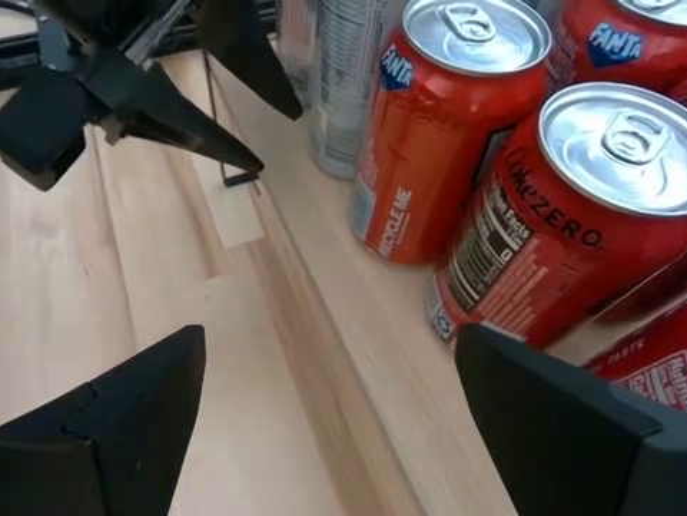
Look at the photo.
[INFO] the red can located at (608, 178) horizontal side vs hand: right
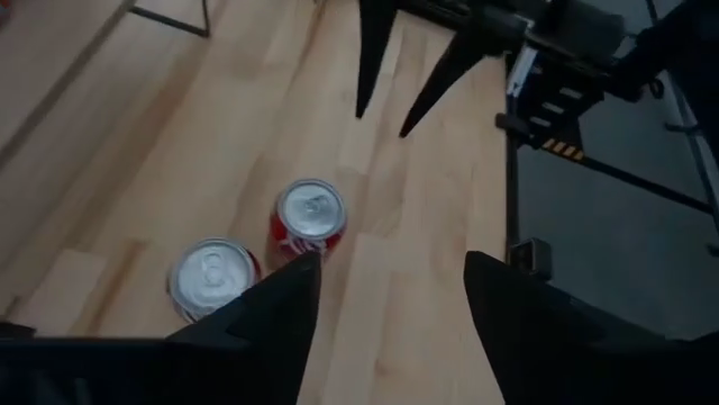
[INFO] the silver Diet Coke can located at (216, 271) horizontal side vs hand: left
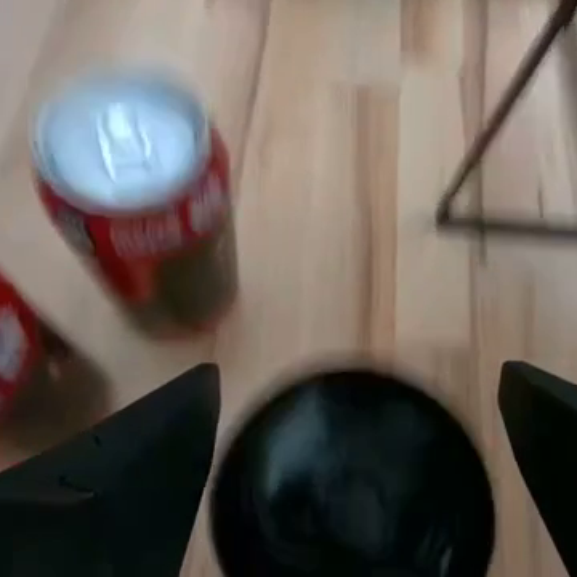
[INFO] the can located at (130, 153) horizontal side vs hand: left
